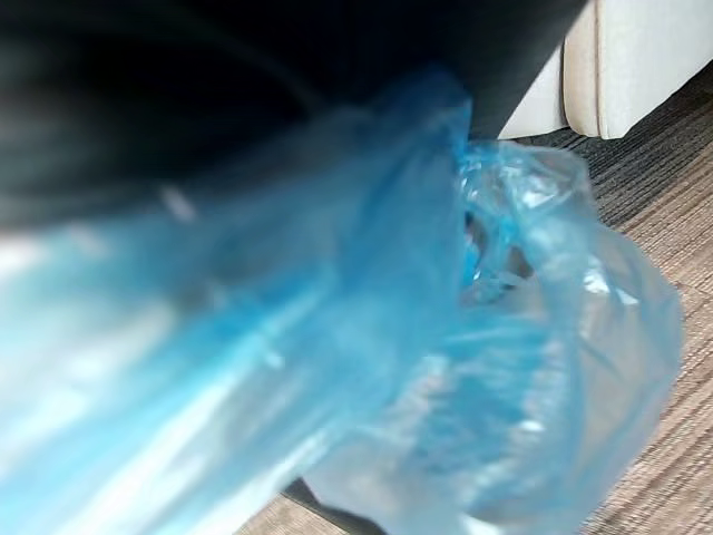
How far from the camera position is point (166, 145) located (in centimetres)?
11.7

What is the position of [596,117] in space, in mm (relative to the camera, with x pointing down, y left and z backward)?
(-170, -262, -351)

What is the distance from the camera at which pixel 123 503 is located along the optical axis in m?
0.12

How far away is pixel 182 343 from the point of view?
131mm

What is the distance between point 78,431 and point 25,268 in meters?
0.06

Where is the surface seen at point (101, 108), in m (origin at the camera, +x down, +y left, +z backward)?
(-0.053, 0.075, -0.103)

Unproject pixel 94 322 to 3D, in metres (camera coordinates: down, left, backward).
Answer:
(0.016, 0.092, -0.123)

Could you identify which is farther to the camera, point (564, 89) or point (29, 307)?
point (564, 89)

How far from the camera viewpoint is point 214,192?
0.416 ft

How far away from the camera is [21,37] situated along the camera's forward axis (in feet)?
0.28

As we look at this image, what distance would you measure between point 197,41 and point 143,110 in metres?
0.03

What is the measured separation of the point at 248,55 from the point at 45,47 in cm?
5.5

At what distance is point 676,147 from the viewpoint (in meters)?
0.48

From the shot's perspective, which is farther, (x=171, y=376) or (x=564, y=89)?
(x=564, y=89)

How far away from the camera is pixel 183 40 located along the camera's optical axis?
0.10 m

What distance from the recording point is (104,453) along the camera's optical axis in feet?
0.39

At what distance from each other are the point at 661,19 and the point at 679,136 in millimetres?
232

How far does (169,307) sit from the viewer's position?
130 millimetres

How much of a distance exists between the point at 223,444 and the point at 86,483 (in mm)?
46
